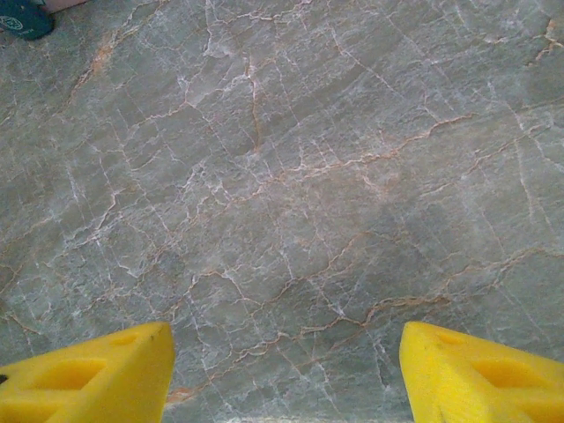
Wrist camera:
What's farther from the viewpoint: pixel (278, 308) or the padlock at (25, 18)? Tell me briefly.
The padlock at (25, 18), I'd say.

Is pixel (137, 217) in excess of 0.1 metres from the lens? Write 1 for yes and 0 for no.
1

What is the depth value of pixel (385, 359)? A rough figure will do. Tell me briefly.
0.12 metres, roughly.

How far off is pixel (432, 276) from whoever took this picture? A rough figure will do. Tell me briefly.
Roughly 0.12 metres from the viewpoint.

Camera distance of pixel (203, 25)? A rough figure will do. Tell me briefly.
Estimated at 0.16 metres.

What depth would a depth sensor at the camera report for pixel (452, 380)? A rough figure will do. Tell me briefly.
About 0.07 metres from the camera.

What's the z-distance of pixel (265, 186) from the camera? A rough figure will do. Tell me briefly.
Around 0.14 metres.

